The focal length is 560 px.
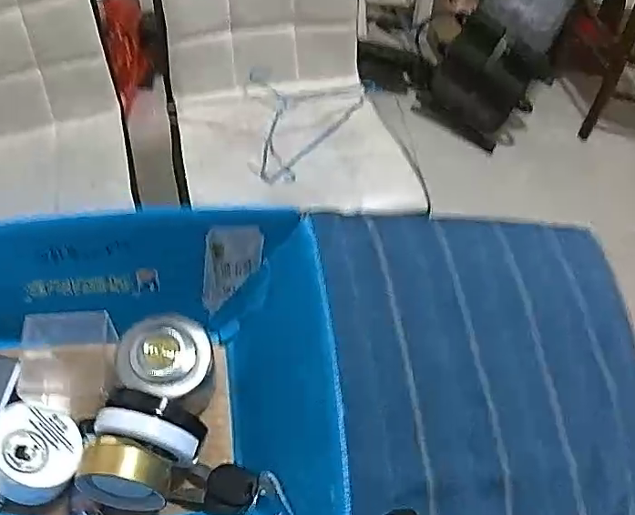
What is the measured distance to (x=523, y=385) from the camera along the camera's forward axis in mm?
469

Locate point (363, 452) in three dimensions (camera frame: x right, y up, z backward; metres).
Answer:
(0.040, -0.147, -0.415)

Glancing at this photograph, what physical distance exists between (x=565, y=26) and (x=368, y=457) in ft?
5.787

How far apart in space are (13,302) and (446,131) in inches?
64.92

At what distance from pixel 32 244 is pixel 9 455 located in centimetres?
15.8

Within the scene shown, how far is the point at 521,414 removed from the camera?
0.453 meters

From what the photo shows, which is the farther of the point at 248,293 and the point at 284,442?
the point at 248,293

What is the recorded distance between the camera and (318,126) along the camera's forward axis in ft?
3.580

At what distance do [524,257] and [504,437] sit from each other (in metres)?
0.192

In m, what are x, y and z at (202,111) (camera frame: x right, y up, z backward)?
(-0.216, 0.298, -1.091)

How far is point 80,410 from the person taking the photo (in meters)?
0.360

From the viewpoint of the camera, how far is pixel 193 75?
108.6cm

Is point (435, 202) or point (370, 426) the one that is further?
point (435, 202)

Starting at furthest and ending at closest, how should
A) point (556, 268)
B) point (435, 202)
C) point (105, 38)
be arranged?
1. point (435, 202)
2. point (105, 38)
3. point (556, 268)

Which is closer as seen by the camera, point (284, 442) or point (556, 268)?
point (284, 442)

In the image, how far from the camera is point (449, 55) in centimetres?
169.7

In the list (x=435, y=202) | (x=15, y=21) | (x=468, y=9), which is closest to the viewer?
(x=15, y=21)

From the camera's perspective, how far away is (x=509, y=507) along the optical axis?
1.327 feet

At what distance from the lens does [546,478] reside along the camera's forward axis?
1.385 feet

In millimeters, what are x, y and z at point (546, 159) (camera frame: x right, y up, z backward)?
(811, 358, -1832)

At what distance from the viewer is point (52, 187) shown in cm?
94.6

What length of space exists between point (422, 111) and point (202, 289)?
5.298 ft

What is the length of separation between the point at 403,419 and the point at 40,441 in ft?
0.915
